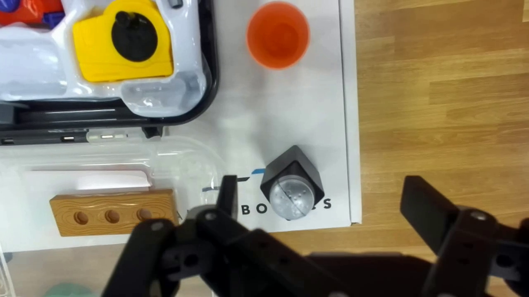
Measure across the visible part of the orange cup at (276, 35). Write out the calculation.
Physical size ≈ 4.0 cm
Opposite edges: (246, 35), (309, 35)
Size in pixels = 309 - 246 = 63 px
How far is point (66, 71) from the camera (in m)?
0.205
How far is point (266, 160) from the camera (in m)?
0.264
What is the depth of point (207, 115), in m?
0.258
